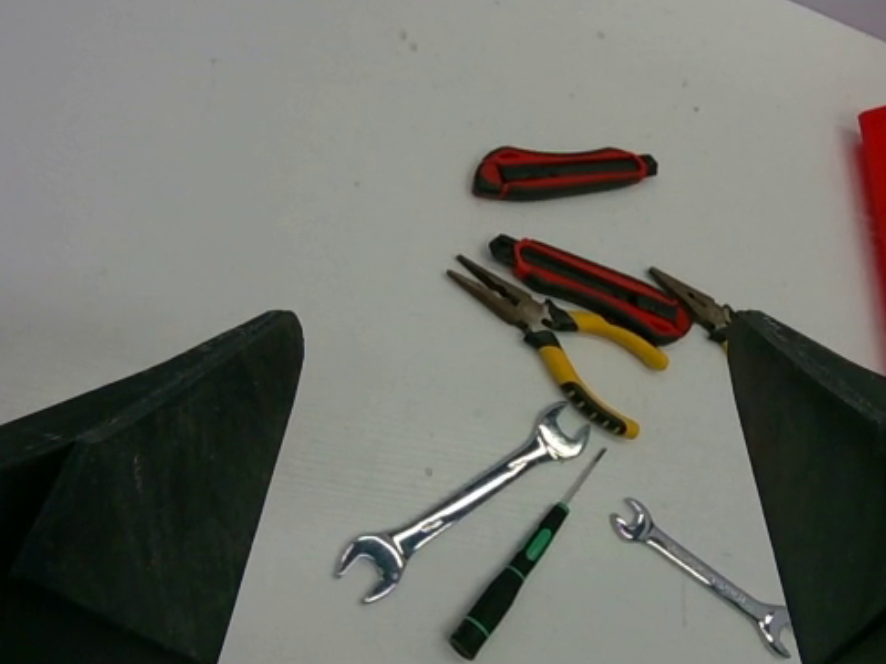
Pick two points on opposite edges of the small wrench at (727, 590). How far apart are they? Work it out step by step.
Real span ≈ 12.4 cm
Edge pixels: (631, 518), (782, 631)
Apparent span = sqrt((782 - 631)^2 + (631 - 518)^2) = 189 px
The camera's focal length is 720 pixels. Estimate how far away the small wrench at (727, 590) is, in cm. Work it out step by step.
Depth = focal length * real span / apparent span = 720 * 12.4 / 189 = 47.2 cm
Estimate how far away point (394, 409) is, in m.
0.414
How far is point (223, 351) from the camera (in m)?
0.116
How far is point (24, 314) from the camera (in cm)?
35.8
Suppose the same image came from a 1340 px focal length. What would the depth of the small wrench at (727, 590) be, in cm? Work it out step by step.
Depth = focal length * real span / apparent span = 1340 * 12.4 / 189 = 87.9 cm
